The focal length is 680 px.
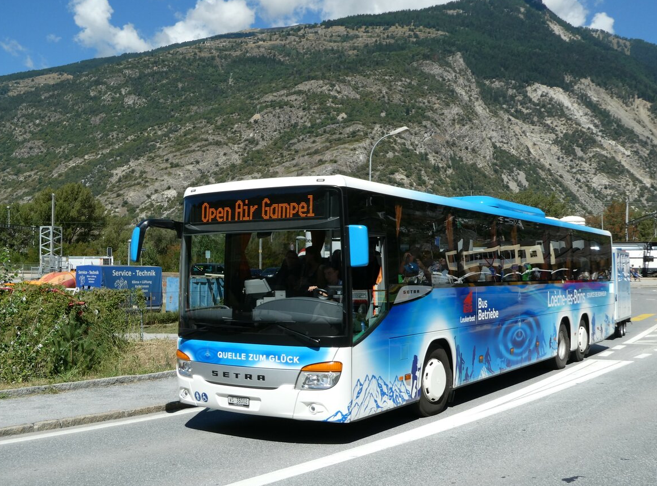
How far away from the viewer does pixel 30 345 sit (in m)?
10.7

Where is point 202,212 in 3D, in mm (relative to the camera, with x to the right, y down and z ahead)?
(-1448, -348, 7777)

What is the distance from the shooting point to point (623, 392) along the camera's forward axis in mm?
10416

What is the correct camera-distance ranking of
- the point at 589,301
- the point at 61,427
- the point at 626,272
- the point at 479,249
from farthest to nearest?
the point at 626,272
the point at 589,301
the point at 479,249
the point at 61,427

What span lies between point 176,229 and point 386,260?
247 centimetres

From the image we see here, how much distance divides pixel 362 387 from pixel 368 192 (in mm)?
2072

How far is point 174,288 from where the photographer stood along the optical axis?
1100 inches

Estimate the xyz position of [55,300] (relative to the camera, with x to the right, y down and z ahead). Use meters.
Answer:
(-4.45, 0.94, 11.08)

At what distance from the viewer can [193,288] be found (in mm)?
7683

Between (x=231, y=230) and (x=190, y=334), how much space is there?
1.25 metres

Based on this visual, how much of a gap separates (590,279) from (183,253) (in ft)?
33.5

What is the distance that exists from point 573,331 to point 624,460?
296 inches

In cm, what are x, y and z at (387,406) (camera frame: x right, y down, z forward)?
(65, 179, 748)

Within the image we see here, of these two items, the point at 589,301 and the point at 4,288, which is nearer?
the point at 4,288

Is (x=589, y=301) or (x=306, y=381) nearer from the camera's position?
(x=306, y=381)

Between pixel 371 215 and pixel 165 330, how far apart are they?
1711cm

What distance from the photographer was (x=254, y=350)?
7098 mm

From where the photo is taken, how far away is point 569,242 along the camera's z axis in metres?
13.5

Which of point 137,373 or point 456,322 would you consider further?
point 137,373

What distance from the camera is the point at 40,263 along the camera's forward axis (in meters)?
58.1

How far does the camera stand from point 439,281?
8.66 m

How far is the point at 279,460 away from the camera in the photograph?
21.5 feet

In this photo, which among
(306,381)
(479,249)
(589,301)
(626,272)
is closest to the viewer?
(306,381)
